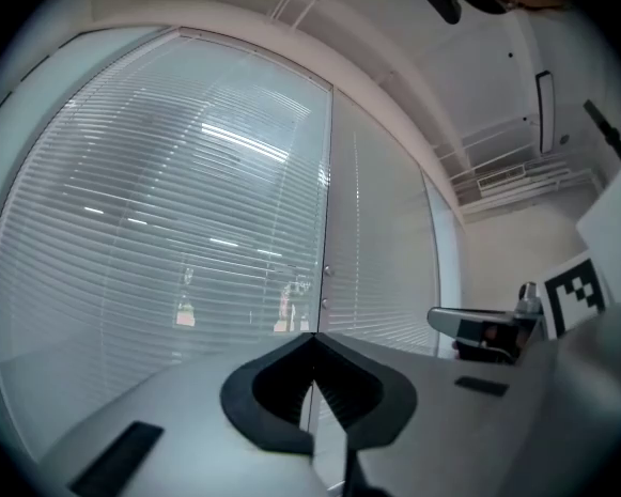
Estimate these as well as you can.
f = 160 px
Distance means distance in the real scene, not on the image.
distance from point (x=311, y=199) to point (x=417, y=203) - 102.4 cm.
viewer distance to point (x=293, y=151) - 54.6 cm.
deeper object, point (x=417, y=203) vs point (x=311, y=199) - Point (x=417, y=203).
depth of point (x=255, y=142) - 46.7 cm.
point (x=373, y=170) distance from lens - 83.0 cm.
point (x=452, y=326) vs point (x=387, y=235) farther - Point (x=387, y=235).
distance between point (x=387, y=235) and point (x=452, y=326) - 70.5 cm.
